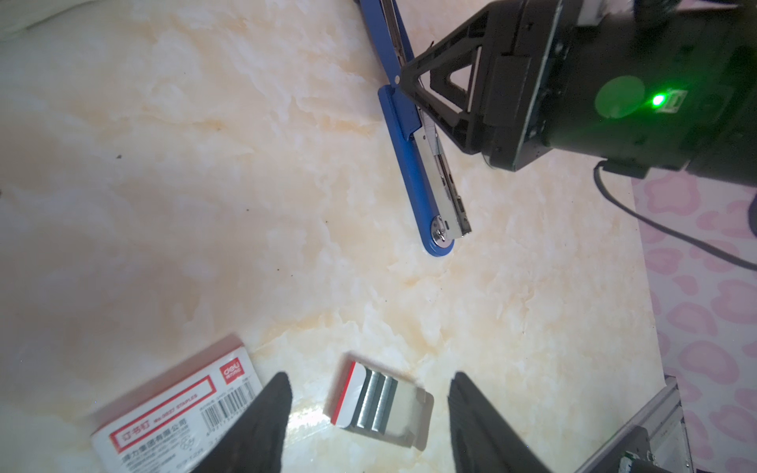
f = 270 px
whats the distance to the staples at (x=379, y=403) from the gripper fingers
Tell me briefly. Around 0.12 m, I'd say.
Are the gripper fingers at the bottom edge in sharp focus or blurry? Blurry
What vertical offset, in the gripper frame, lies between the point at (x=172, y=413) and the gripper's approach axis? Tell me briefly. Estimate: 0.05 m down.
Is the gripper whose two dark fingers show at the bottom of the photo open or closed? Open
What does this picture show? A black robot gripper reaches in from the upper right to a blue stapler on a pale marbled surface, with a red and white box and a small block of what look like staples nearby, and two blurry dark fingers at the bottom edge.
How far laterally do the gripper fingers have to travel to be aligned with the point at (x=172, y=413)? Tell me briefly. Around 0.10 m to the left.
